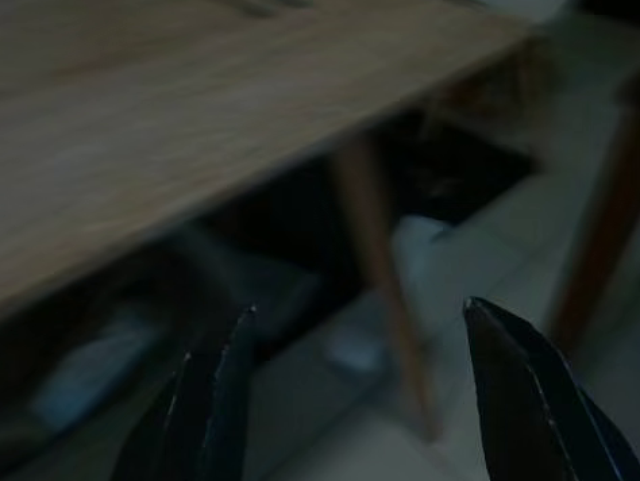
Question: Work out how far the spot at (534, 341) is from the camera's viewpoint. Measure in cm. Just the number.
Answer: 8.8

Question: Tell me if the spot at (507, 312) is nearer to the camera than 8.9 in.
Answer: Yes

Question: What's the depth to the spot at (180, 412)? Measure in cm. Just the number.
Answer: 7.6

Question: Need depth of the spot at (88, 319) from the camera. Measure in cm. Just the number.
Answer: 59.5

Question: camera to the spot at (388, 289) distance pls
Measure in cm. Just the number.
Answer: 68.9

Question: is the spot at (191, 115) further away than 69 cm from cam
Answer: No

